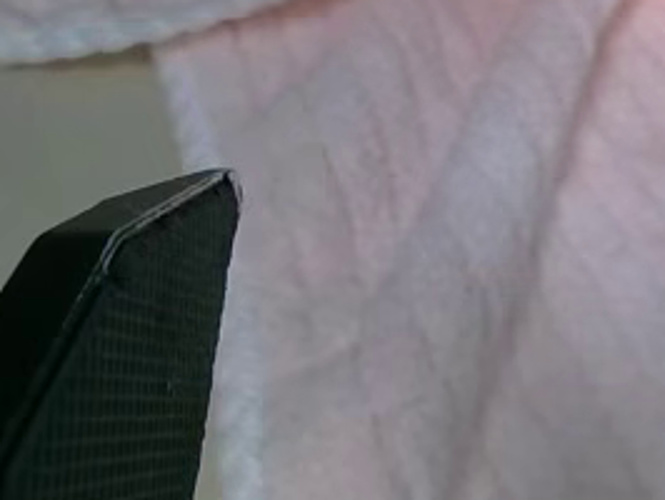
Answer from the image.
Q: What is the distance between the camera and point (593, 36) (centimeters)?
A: The camera is 24.6 cm from point (593, 36).
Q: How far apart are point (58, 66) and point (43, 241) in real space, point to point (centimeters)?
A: Somewhere around 19.2 cm.
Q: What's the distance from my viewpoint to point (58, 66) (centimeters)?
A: It's 26.0 cm away.
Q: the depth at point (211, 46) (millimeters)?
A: It's about 261 mm away.
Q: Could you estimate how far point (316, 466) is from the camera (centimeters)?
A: 19.6 cm, roughly.
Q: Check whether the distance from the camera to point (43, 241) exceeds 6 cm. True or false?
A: True.
